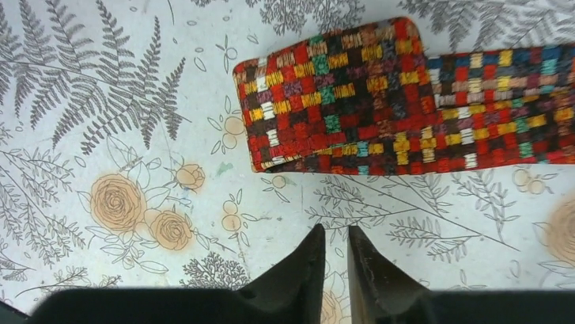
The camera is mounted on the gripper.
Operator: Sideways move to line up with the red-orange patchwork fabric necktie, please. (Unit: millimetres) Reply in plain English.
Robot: I'd say 11 mm right.
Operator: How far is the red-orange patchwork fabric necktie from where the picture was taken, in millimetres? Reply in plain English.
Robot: About 148 mm.
